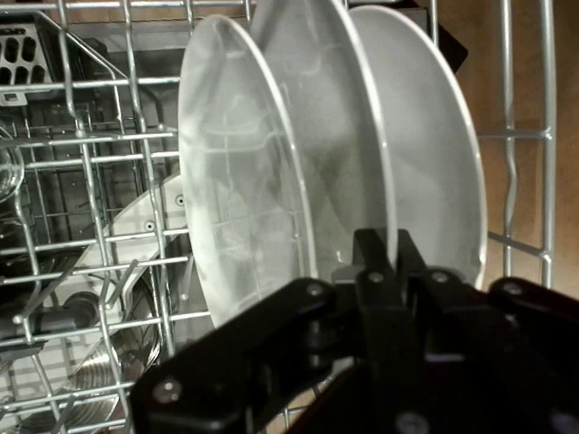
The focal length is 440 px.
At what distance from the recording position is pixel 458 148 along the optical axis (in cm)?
17.2

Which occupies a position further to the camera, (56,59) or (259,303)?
(56,59)

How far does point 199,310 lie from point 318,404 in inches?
10.63

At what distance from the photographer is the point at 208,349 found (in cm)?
9.7

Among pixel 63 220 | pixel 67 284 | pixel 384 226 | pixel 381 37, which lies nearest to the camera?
pixel 384 226

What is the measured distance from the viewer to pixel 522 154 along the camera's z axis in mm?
988

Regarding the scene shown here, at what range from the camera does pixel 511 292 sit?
11.7cm

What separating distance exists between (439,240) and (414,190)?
0.024 meters

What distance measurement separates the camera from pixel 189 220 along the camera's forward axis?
328 mm

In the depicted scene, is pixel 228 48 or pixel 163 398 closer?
pixel 163 398

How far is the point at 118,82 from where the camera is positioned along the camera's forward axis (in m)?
0.299

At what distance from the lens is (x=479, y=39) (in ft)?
3.018

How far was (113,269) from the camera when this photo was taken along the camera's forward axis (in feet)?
1.090

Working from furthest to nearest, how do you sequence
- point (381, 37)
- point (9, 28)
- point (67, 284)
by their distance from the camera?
point (9, 28), point (67, 284), point (381, 37)

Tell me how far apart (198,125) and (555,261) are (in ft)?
3.457

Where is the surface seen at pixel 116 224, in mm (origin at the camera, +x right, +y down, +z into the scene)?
(-135, 6, 350)

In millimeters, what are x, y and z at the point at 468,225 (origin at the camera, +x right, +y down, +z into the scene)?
(71, 3, 172)

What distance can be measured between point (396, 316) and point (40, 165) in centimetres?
29.7

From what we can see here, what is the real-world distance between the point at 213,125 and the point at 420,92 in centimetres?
13.4

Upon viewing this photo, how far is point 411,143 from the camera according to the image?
19.1 centimetres

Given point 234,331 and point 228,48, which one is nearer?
point 234,331

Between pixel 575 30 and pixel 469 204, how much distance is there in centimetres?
102.9

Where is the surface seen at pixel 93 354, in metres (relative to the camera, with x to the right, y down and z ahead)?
(-0.160, 0.113, 0.368)
